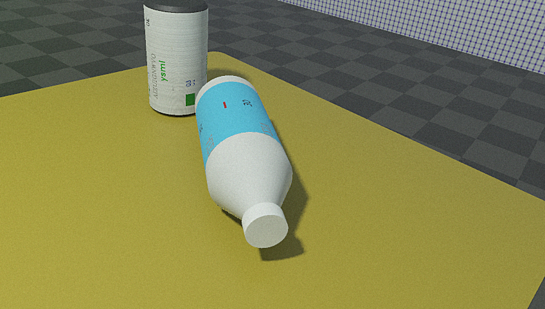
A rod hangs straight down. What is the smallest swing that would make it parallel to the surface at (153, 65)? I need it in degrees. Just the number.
0
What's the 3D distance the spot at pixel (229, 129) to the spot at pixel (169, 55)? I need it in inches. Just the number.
5.8
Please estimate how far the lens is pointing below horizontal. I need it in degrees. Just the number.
32
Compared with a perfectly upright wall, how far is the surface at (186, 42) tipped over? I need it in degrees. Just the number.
0
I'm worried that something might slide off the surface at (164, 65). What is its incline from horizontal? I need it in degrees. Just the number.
90
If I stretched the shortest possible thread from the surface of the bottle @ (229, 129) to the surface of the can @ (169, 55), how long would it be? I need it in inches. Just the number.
1.5
